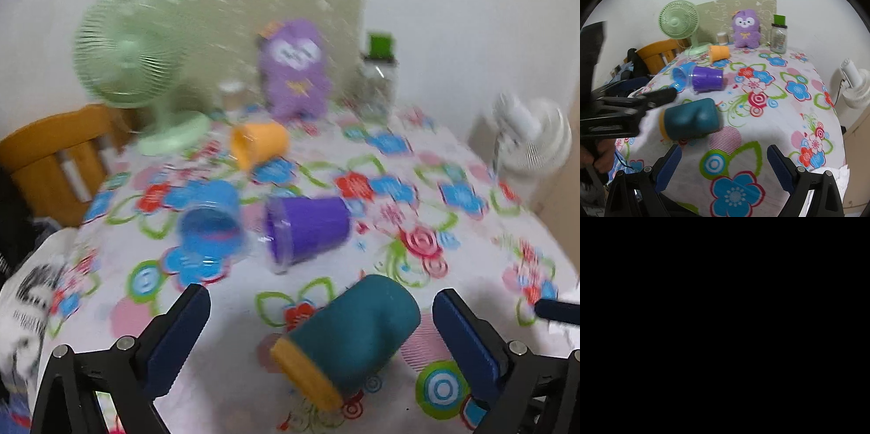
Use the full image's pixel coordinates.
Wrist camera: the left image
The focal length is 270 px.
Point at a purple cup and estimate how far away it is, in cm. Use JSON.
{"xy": [306, 230], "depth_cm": 24.0}
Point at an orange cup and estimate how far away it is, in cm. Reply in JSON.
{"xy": [258, 142], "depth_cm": 35.9}
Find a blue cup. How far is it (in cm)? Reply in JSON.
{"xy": [211, 226], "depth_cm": 29.7}
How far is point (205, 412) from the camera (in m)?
0.158
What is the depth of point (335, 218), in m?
0.259
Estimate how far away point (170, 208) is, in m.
0.335
